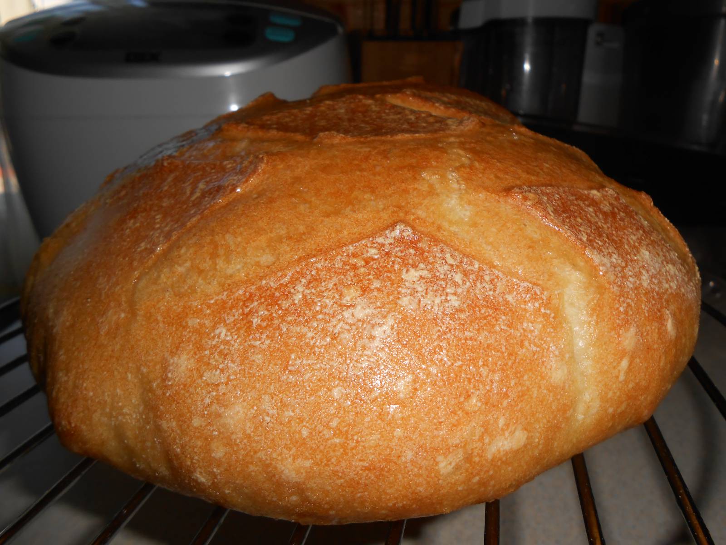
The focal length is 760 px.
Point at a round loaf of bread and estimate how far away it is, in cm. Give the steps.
Position in the image: (358, 309)
Opposite edges: (27, 329), (699, 289)
Apparent span = √((699 - 27)² + (329 - 289)²) = 673 px
True span ≈ 22.0 cm
Distance from the camera = focal length × true span / apparent span = 760 × 22.0 / 673 = 24.8 cm
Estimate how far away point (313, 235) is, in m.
0.25
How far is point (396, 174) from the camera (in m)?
0.26
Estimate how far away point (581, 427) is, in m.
0.26
